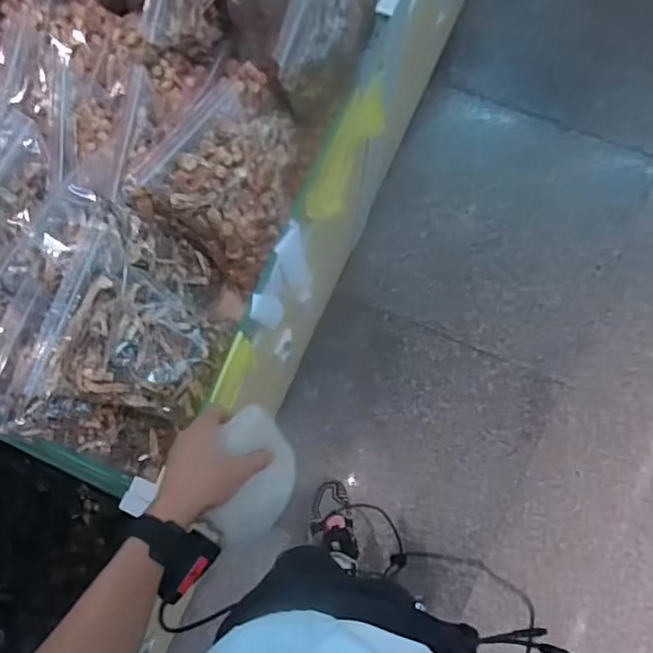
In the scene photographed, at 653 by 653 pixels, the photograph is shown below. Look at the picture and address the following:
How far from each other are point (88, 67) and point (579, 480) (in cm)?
134.8

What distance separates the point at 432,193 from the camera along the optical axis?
5.332 feet

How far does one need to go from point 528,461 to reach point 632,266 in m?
0.530

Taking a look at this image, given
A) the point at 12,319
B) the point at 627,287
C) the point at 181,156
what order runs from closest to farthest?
the point at 12,319 → the point at 181,156 → the point at 627,287

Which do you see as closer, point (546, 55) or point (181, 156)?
point (181, 156)

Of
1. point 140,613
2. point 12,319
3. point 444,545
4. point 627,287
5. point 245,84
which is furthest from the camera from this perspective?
point 627,287

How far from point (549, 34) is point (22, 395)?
5.241 feet

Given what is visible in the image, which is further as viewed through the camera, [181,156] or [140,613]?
[181,156]

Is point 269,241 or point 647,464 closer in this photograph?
point 269,241

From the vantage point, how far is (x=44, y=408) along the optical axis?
0.643 meters

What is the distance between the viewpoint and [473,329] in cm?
157.0

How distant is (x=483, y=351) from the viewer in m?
1.560

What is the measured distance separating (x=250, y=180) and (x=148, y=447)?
35.0cm

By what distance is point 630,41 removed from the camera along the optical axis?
1750 millimetres

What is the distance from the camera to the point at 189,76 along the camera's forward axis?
0.814 metres

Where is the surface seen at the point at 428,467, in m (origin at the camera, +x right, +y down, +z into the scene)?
(0.241, 0.359, 1.492)

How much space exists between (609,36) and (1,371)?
66.28 inches

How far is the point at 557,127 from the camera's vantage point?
1.770 meters

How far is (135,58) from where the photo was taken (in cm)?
78.5

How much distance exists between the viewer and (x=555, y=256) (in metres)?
1.618

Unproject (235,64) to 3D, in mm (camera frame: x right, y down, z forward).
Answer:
(-121, -312, 805)

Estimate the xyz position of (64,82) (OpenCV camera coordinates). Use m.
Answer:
(-0.310, -0.276, 0.727)

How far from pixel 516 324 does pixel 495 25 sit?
0.741 m
